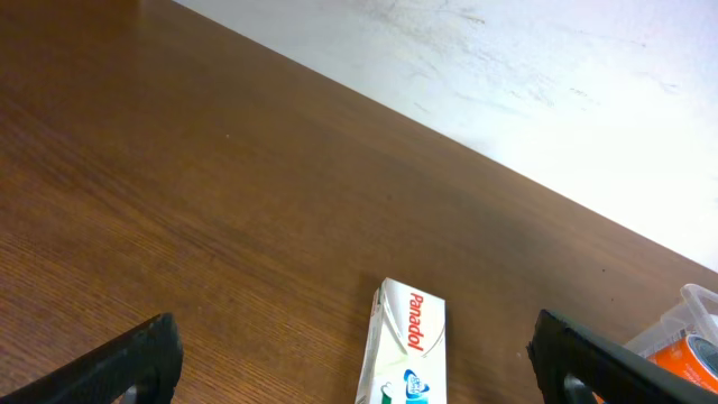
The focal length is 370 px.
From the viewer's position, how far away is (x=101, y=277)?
23.1 centimetres

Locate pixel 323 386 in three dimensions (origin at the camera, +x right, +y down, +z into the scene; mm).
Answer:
(-23, 117, 230)

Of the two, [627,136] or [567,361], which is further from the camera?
[627,136]

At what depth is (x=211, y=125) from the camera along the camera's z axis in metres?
0.395

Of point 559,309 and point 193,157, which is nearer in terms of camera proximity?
point 193,157

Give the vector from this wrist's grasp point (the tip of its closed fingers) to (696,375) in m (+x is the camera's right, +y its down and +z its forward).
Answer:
(0.146, 0.041, 0.061)

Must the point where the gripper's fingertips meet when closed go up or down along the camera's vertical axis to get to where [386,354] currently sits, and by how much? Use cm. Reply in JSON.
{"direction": "down", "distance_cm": 6.3}

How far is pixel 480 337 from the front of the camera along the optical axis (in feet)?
1.009

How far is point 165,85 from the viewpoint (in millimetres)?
419

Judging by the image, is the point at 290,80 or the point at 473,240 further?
the point at 290,80

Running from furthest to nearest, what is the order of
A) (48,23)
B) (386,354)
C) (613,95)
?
1. (613,95)
2. (48,23)
3. (386,354)

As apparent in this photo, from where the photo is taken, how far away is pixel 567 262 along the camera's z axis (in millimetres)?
448

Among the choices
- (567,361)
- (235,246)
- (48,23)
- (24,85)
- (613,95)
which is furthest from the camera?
(613,95)

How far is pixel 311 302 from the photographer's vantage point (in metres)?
0.274

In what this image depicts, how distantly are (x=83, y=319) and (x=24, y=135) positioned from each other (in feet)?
0.612

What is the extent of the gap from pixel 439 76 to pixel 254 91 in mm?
277

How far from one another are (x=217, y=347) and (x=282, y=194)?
0.528 feet

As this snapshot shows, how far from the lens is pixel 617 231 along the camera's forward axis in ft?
1.861

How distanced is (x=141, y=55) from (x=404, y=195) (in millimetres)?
370

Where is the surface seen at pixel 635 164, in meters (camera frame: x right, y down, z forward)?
(0.411, -0.057, 0.539)

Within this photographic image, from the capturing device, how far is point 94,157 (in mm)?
303

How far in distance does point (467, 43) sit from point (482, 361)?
1.412ft

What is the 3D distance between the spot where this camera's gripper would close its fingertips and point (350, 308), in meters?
0.194

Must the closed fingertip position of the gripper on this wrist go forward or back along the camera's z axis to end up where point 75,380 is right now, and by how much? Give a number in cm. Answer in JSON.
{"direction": "back", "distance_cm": 3.4}

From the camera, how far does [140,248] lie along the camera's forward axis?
256 mm

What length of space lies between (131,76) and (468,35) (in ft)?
1.436

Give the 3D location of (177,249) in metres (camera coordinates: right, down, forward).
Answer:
(-0.134, 0.034, 0.266)
